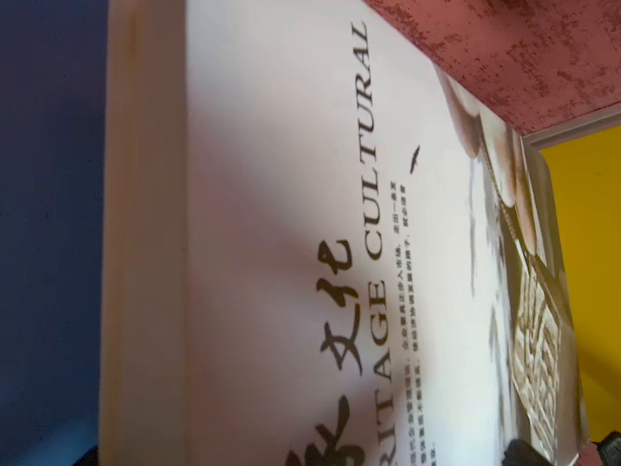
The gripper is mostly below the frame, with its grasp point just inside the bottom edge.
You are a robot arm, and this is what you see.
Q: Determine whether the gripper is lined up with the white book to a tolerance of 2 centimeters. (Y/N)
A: N
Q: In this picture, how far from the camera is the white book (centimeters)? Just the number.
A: 8.6
